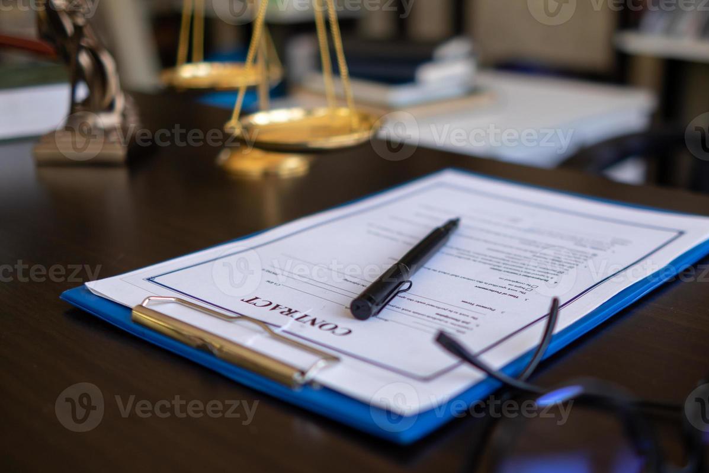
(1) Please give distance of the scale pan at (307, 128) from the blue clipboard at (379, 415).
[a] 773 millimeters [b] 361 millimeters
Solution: b
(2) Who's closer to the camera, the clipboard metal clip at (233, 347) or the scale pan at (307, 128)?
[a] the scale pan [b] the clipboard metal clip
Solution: b
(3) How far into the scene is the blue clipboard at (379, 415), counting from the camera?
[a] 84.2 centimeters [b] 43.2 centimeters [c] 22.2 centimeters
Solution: b
